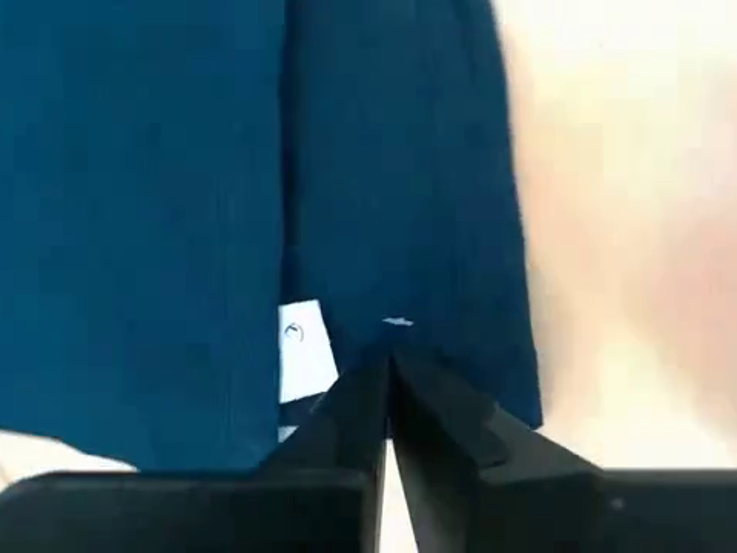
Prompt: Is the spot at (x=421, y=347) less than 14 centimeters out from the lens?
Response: Yes

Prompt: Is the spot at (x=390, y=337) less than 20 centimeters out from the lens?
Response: Yes

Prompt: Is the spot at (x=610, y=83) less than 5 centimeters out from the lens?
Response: No

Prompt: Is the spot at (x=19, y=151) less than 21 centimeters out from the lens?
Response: Yes

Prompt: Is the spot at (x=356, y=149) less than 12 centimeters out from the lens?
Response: Yes

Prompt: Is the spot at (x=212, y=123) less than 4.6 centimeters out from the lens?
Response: No

